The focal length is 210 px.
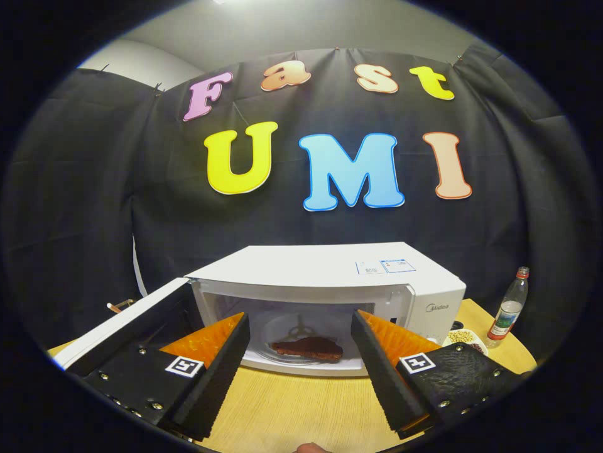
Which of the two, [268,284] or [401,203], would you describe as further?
[401,203]

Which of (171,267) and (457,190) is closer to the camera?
(457,190)

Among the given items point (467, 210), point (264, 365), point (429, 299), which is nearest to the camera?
point (429, 299)

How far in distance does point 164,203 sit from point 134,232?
0.268m

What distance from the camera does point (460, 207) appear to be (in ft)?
1.804

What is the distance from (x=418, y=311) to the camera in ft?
0.573

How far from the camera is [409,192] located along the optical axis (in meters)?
0.601

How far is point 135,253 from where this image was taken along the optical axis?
78.7cm

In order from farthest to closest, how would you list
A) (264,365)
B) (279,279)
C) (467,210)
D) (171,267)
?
1. (171,267)
2. (467,210)
3. (264,365)
4. (279,279)

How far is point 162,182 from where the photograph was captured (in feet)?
2.493

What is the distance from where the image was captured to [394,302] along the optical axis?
0.655 feet

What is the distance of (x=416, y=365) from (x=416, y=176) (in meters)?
0.682

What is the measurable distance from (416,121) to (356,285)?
0.734 m

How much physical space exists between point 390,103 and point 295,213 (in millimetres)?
614

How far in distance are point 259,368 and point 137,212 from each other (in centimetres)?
92.8

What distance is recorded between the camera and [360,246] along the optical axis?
0.428 metres

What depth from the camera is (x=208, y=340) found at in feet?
0.306

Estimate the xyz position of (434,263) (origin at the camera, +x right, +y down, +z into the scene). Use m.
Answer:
(0.199, 0.061, 0.255)

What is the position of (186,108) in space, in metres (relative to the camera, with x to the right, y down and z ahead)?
(-0.572, -0.689, 0.748)

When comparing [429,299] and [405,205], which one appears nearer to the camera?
[429,299]

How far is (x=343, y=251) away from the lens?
39.6cm

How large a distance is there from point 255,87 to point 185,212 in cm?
70.5

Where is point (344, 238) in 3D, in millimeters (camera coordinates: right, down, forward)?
(139, 42, 652)
